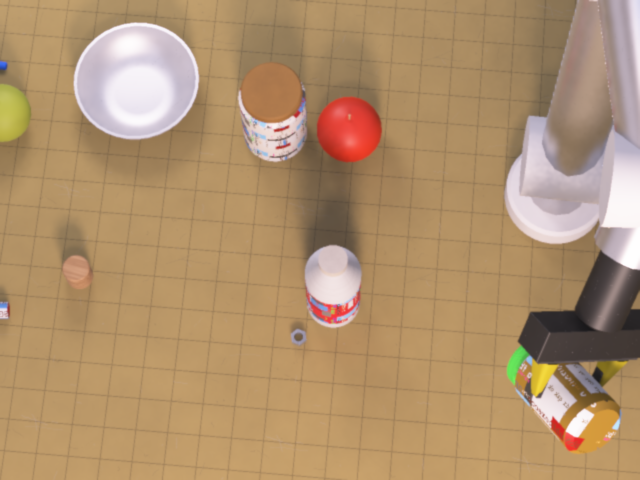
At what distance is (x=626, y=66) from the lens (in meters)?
1.45

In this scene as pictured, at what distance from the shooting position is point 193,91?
1.95 metres

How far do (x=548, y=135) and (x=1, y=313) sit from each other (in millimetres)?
629

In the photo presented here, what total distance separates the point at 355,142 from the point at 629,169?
494mm

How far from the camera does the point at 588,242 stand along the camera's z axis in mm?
1917

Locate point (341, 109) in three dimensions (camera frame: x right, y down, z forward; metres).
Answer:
(0.024, -0.145, 1.897)

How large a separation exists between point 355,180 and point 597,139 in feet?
1.09

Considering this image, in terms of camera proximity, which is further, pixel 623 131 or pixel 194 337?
pixel 194 337

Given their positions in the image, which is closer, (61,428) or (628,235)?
(628,235)

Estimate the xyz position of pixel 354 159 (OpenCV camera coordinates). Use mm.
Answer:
(39, -90, 1912)

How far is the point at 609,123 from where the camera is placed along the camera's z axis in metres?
1.69

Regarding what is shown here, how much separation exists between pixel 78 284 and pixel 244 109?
0.27 m

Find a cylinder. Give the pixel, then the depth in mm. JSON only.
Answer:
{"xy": [77, 272], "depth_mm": 1878}

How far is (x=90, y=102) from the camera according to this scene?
195.5 cm

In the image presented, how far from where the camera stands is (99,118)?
1.95 m

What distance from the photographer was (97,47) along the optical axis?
1.96m

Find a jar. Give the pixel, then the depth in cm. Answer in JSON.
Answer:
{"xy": [273, 111], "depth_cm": 182.7}

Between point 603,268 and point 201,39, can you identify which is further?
point 201,39

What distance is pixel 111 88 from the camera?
197.4 cm
